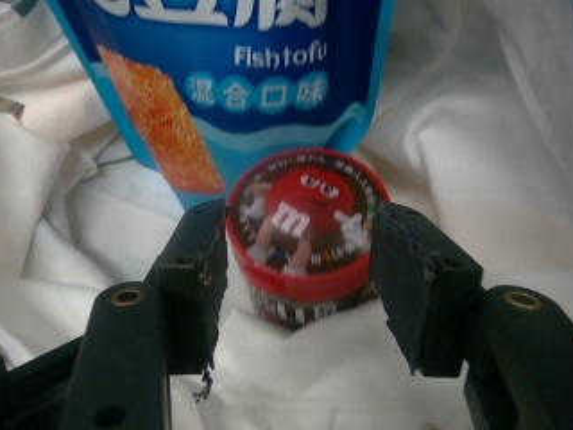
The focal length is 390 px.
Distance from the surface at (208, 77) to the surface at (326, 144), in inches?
Approximately 2.4 inches.

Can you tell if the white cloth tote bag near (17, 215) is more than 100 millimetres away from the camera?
Yes

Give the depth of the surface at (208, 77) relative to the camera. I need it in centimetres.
Estimated at 15.2 centimetres.

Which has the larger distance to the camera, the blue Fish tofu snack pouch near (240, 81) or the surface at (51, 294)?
My answer is the surface at (51, 294).

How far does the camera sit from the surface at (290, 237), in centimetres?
About 14.1 centimetres from the camera.

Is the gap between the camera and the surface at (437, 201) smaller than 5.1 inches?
No

